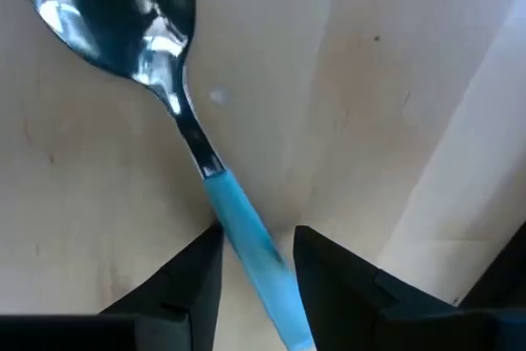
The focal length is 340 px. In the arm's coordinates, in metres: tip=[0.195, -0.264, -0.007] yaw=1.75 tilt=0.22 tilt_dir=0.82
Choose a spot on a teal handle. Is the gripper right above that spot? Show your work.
Teal handle: at (272, 279)
Spot straight below the gripper: (265, 245)
Offset right in the image ~ 0.001 m
Offset up in the image ~ -0.009 m
Image right, in the arm's axes = (cos(yaw), sin(yaw)) = (cos(1.75), sin(1.75)) = (-0.178, 0.984)
Image up, in the arm's axes = (-sin(yaw), cos(yaw)) = (-0.984, -0.178)
Move = offset right * image right + offset up * image up = 0.001 * (-0.178, 0.984) + (-0.009) * (-0.984, -0.178) = (0.009, 0.003) m
Goal = tip + move = (0.195, -0.264) + (0.009, 0.003) = (0.204, -0.261) m
Distance to move = sqrt(0.009**2 + 0.003**2) = 0.009 m
Lined up (within 0.02 m)? 0.009 < 0.02, so yes
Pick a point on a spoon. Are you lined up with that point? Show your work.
Spoon: at (128, 35)
Spot straight below the gripper: (265, 245)
Offset right in the image ~ -0.033 m
Offset up in the image ~ 0.062 m
Image right, in the arm's axes = (cos(yaw), sin(yaw)) = (cos(1.75), sin(1.75)) = (-0.178, 0.984)
Image up, in the arm's axes = (-sin(yaw), cos(yaw)) = (-0.984, -0.178)
Move = offset right * image right + offset up * image up = -0.033 * (-0.178, 0.984) + 0.062 * (-0.984, -0.178) = (-0.055, -0.044) m
Goal = tip + move = (0.195, -0.264) + (-0.055, -0.044) = (0.140, -0.308) m
Distance to move = sqrt((-0.055)**2 + (-0.044)**2) = 0.070 m
Lined up (within 0.02 m)? 0.070 >= 0.02, so no
